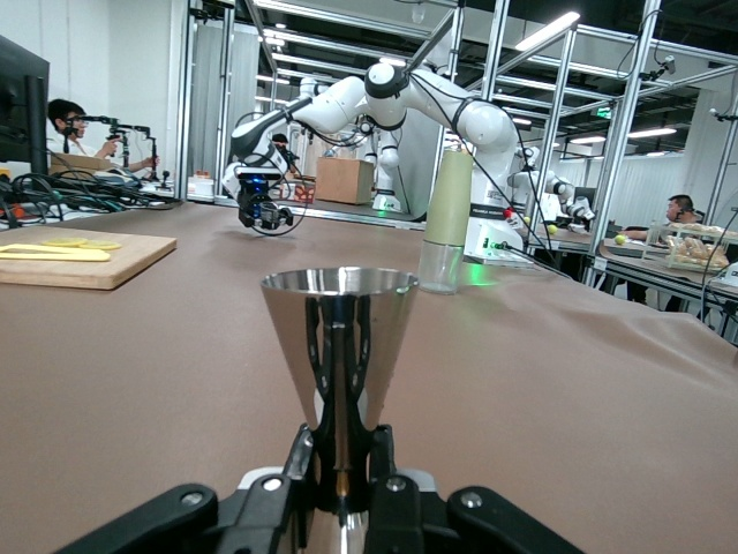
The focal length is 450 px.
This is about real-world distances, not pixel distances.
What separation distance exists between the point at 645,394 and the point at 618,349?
0.151 m

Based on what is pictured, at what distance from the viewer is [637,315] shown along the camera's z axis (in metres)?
0.727

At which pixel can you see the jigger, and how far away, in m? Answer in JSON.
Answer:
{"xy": [338, 335], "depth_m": 0.110}

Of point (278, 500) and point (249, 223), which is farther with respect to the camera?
point (249, 223)

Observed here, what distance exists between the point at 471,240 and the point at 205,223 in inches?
29.40

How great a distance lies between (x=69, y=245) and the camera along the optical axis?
0.643 metres

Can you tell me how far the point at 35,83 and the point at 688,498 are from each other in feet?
5.223

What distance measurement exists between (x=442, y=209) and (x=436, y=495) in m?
0.642

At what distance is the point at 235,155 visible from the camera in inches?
40.85

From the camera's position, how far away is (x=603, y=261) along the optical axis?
6.225 ft

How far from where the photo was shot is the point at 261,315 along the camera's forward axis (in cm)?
51.4

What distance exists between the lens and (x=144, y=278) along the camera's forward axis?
0.603 m

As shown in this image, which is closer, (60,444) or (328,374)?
(328,374)

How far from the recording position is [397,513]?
0.332ft

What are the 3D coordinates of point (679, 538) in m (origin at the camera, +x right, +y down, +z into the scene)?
(0.162, 0.136, 0.234)

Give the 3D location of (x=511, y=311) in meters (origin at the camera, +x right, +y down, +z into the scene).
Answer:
(0.216, 0.046, 0.696)

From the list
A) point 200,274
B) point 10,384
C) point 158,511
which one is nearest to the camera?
point 158,511

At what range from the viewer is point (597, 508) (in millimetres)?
250
